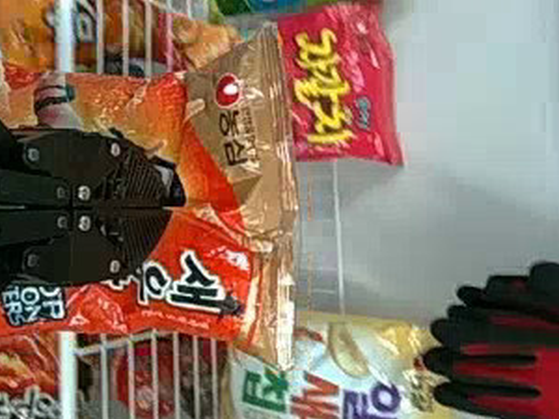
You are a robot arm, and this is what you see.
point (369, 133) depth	39.1 centimetres
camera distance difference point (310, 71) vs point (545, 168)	5.3 centimetres
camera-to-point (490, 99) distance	36.2 centimetres
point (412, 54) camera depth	40.9 centimetres
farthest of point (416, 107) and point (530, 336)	point (416, 107)
